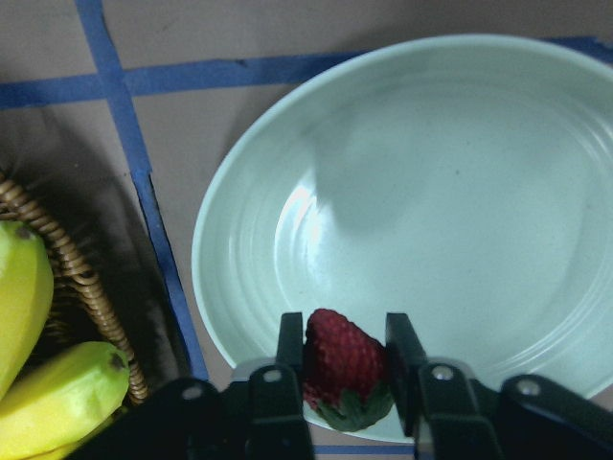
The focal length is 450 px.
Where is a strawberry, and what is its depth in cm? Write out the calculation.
Location: (346, 387)
Edge pixels: (347, 318), (347, 430)
Apparent size = 430 - 318 = 112 px
Real size ≈ 3.5 cm
Distance from the camera = focal length * real size / apparent size = 450 * 3.5 / 112 = 14.1 cm
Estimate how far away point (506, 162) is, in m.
0.171
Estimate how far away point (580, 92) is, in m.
0.143
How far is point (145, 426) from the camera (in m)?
0.093
